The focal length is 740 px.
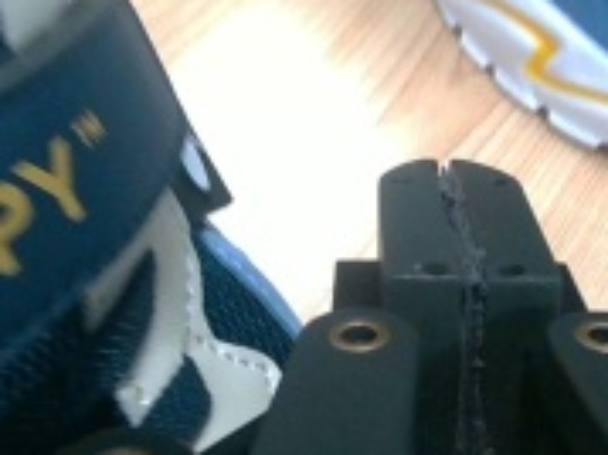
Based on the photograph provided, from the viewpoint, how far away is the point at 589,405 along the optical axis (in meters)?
0.063

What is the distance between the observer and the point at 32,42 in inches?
2.94

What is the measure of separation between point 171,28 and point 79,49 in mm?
120

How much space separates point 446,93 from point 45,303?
0.143 meters

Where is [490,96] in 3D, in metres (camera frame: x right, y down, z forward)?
(0.051, -0.035, 0.194)

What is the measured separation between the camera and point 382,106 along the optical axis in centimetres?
18.9

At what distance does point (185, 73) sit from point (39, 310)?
123 mm

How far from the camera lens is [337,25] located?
0.199 metres

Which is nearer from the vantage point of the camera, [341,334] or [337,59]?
[341,334]

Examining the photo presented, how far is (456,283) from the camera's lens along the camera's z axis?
0.082 m

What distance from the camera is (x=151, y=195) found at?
0.273 feet

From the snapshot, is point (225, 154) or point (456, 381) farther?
point (225, 154)

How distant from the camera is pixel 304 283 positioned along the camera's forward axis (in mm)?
165

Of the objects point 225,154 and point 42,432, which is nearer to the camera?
point 42,432

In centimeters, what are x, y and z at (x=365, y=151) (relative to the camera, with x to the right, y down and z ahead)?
(1.6, -1.9, 18.2)

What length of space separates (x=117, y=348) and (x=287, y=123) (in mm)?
106

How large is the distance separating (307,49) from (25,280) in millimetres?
137

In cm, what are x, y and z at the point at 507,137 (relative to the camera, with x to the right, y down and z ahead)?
(5.4, -2.4, 18.9)

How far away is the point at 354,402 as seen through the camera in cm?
6.6

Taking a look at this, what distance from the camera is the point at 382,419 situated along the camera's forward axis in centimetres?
6.3
